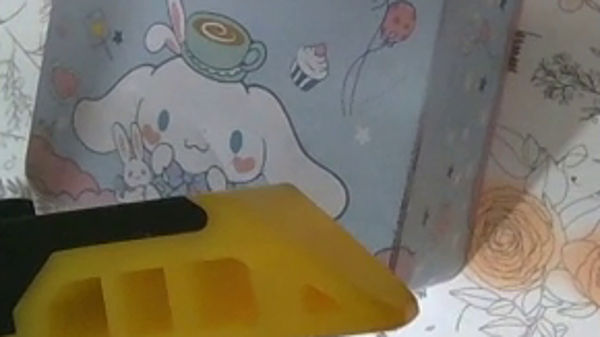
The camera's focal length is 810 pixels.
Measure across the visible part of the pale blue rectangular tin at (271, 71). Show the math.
Real size ≈ 18.2 cm
Edges: (51, 24), (493, 120)
Size in pixels = √((493 - 51)² + (120 - 24)²) = 452 px
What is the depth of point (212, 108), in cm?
28.9
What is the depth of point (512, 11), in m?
0.296
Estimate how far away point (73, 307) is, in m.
0.133
